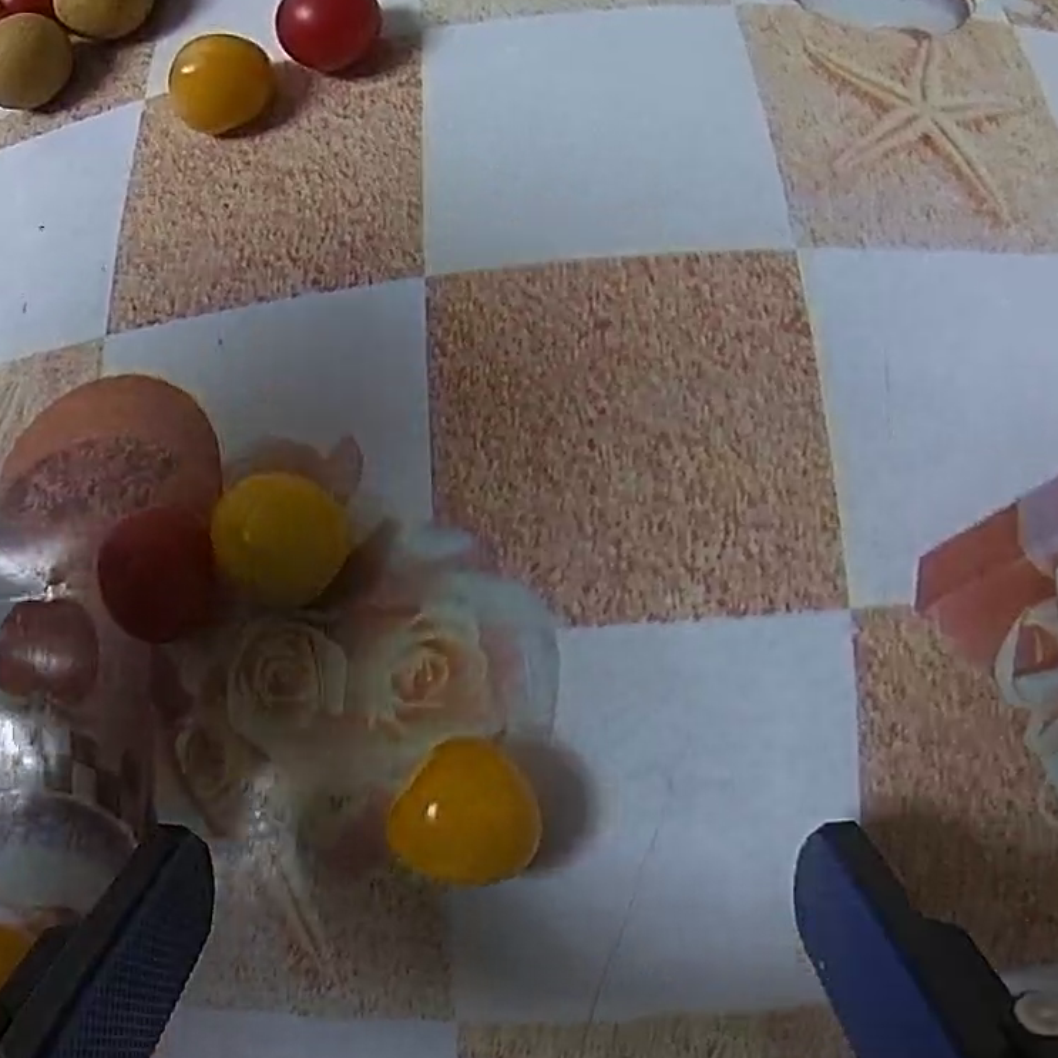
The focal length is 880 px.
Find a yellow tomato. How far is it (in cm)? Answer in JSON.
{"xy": [463, 813], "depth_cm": 11.9}
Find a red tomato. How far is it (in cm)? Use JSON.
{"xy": [157, 571], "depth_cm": 13.1}
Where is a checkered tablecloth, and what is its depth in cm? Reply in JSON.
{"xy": [624, 433], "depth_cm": 14.0}
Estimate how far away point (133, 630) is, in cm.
13.5
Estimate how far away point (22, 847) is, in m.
0.15
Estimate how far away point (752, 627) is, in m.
0.13
